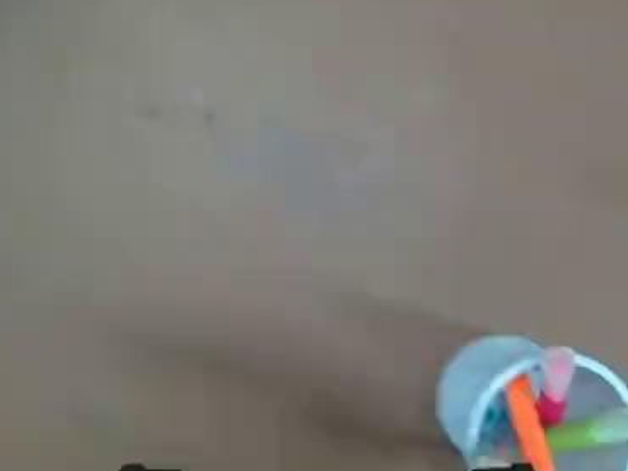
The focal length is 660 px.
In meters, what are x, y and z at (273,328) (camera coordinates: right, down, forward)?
(-0.024, 0.056, 0.400)

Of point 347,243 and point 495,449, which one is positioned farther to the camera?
point 347,243

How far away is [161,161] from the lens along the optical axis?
40.1cm

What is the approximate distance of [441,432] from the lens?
1.311 ft

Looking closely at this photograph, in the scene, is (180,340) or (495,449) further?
(180,340)

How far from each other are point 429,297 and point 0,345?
25.5 cm

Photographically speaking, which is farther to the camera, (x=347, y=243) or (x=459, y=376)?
(x=347, y=243)

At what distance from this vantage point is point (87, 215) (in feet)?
1.313

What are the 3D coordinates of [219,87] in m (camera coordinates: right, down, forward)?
(-0.055, -0.087, 0.402)

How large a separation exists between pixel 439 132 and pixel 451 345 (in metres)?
0.131

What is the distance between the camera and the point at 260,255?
0.401m

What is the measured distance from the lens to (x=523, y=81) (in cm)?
40.3

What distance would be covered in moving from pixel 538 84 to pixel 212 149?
203mm

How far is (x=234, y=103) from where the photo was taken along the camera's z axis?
402 millimetres

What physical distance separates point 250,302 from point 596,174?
229mm

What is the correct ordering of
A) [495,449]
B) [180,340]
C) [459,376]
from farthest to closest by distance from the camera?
[180,340], [459,376], [495,449]

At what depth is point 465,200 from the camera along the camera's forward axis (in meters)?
0.402

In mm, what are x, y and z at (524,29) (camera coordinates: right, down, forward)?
(130, -127, 404)

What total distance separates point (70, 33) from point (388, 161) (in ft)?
0.653

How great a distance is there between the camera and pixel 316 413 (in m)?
0.400

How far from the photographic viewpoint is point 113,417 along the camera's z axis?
1.309ft

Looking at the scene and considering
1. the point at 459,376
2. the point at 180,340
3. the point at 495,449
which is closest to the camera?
the point at 495,449

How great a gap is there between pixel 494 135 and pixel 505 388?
164mm
